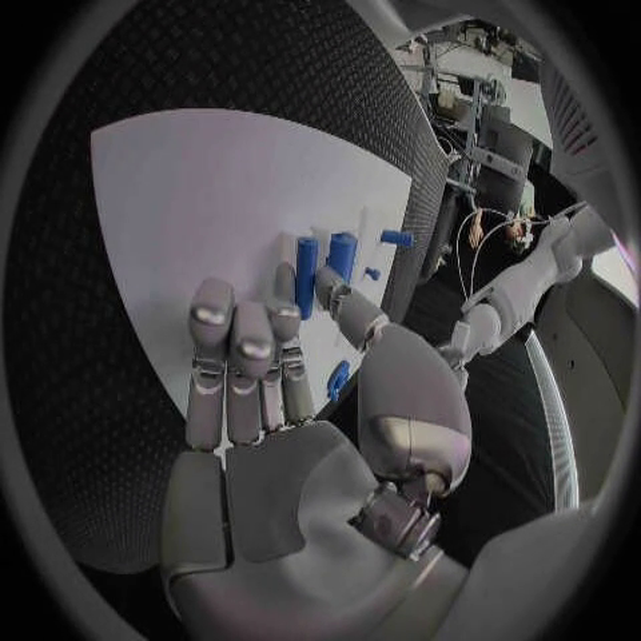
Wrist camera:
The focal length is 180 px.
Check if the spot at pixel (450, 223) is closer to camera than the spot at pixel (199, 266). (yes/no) No
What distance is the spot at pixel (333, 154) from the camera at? About 135 mm
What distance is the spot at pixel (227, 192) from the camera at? About 93 mm
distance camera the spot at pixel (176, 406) About 121 mm
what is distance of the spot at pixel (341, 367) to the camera About 341 mm
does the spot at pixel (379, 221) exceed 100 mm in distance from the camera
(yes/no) Yes
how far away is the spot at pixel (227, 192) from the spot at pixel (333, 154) About 99 mm
